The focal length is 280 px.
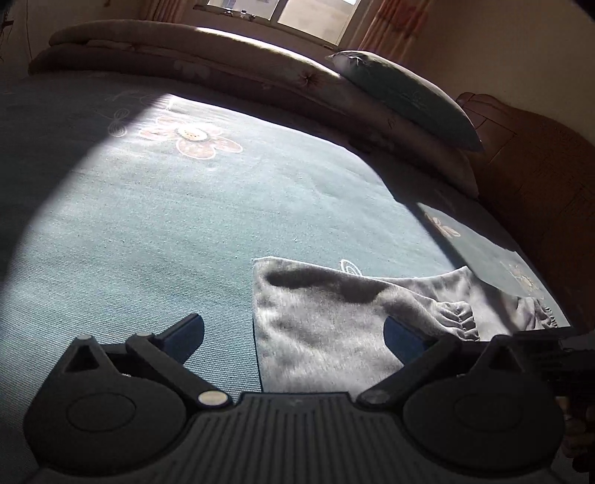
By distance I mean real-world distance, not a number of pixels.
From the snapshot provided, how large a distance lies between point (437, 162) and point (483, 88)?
1044 mm

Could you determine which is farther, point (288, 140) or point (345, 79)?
point (345, 79)

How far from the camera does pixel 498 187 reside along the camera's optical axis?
1069 mm

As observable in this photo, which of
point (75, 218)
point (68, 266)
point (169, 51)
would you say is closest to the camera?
point (68, 266)

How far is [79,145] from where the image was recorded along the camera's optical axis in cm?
27.1

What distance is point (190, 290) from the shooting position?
0.20 m

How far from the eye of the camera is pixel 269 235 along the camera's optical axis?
0.28 metres

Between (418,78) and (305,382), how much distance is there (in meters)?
1.14

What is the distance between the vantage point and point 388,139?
3.043 ft

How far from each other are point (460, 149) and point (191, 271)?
4.003ft

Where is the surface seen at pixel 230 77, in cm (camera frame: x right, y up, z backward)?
(-20.2, 54.9, -74.0)

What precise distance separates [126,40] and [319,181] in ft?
2.78

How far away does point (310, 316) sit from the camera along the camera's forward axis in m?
0.21

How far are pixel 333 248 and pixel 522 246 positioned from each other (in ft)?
3.59

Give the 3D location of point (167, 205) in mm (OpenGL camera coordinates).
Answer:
(-127, 46, -259)

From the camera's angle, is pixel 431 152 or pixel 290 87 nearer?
pixel 290 87

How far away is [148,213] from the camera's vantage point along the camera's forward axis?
239mm

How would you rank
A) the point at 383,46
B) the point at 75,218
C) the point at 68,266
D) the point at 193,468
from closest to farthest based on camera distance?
the point at 193,468, the point at 68,266, the point at 75,218, the point at 383,46

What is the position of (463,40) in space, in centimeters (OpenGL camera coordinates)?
(138.2, 171.4, -144.0)

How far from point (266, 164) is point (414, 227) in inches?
11.42

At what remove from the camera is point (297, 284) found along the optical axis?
0.22m

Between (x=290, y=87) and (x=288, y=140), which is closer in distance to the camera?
(x=288, y=140)

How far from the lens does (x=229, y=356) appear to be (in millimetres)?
170
